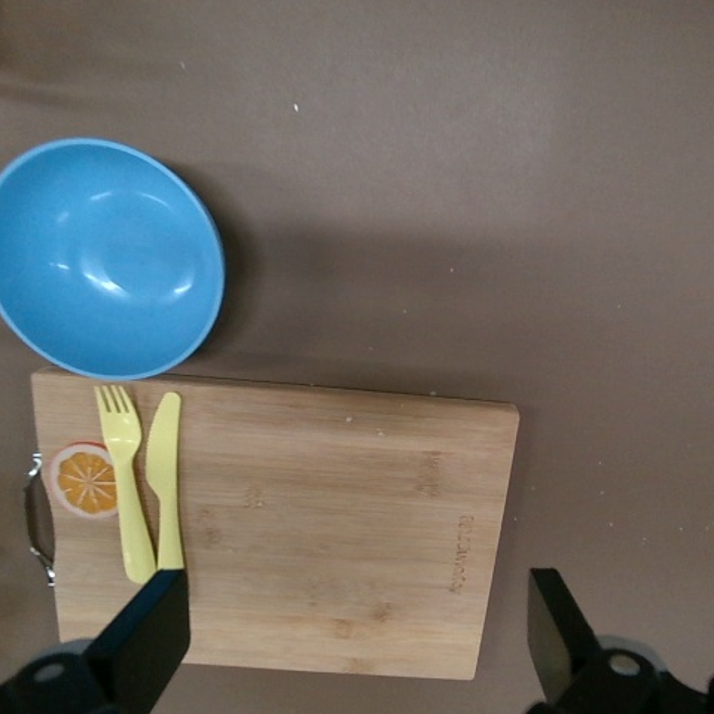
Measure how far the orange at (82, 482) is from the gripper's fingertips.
31.4 centimeters.

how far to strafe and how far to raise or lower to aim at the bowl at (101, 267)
Left 17.2 centimeters; up 10.5 centimeters.

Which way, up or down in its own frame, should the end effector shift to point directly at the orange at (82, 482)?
Down.

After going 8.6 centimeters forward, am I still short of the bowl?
Yes.

